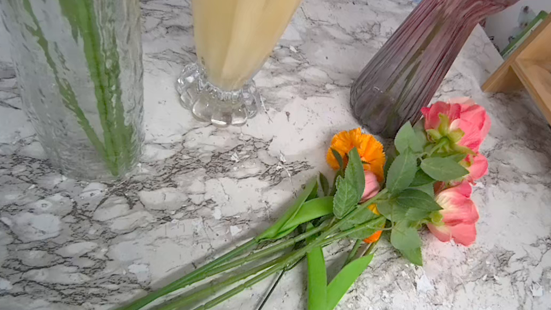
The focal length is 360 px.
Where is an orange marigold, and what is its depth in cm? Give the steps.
Pixel: (350, 140)
Endpoints: (330, 144), (385, 159)
Apparent size = √((385 - 330)² + (159 - 144)²) = 57 px
Physical size ≈ 6.7 cm
Depth = focal length × physical size / apparent size = 360 × 6.7 / 57 = 42.3 cm
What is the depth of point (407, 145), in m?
0.447
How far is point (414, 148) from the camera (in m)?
0.447
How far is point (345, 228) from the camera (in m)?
0.372
